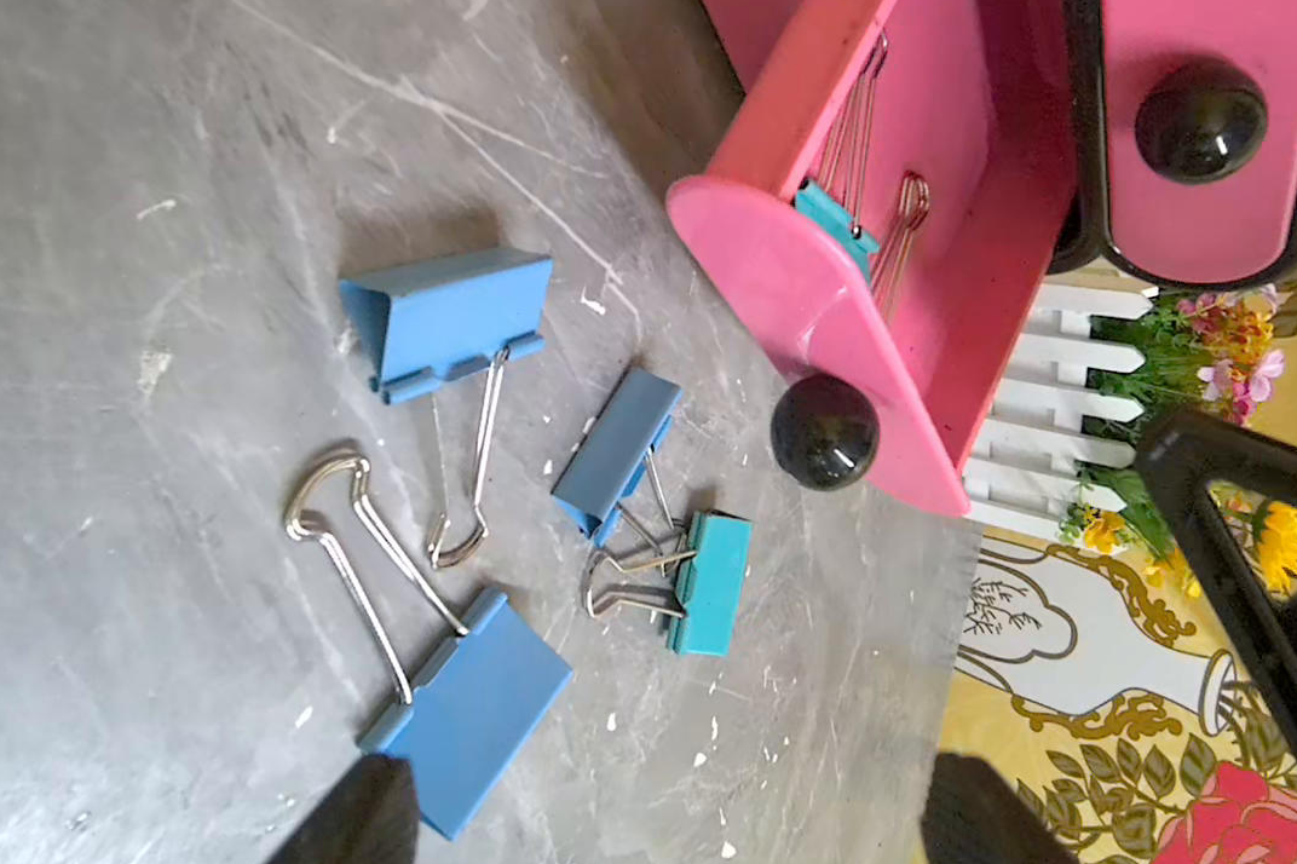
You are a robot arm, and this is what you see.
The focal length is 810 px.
the knob at (825, 421) width, estimated (metres):
0.028
the blue clip at (438, 316) real width (metres):
0.029
larger camera distance the blue clip at (438, 316) or the knob at (825, 421):
knob
